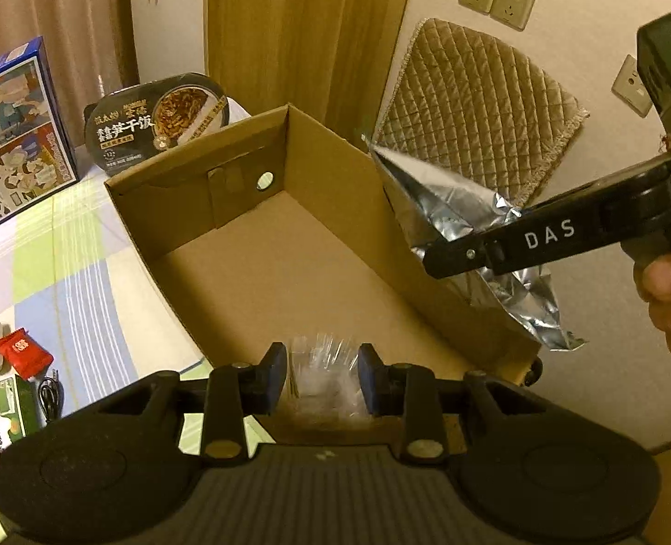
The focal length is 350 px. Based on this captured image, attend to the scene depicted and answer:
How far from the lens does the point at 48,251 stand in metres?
0.31

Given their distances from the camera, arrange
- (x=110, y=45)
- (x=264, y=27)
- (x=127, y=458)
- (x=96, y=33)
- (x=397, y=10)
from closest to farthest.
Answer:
(x=127, y=458) → (x=264, y=27) → (x=397, y=10) → (x=96, y=33) → (x=110, y=45)

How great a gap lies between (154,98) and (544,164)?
24.70 inches

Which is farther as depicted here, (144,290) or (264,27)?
(264,27)

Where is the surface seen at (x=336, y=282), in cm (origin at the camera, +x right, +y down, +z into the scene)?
(0.1, 1.1, 35.9)

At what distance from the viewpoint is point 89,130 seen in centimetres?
32.6

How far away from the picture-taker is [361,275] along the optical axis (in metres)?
0.37

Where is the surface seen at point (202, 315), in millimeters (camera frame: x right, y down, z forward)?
(-127, 41, 311)

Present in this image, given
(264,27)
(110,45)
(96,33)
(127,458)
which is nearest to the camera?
(127,458)

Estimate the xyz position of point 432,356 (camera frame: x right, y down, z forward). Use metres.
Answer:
(0.097, 0.084, 0.328)

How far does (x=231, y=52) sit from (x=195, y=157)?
1.140 ft

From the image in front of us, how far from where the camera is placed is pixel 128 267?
0.33 m

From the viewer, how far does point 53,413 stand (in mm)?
218

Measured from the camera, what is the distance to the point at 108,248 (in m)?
0.33

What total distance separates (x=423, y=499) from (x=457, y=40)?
2.398 ft

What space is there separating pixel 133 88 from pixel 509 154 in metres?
0.63

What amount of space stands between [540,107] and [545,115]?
16 millimetres

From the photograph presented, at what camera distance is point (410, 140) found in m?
0.74

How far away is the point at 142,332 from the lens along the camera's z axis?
29.0 cm

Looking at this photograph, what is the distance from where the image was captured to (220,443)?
61 mm

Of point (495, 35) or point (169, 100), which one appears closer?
point (169, 100)

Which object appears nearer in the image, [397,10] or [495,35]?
[495,35]

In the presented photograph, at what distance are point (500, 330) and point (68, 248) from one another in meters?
0.48
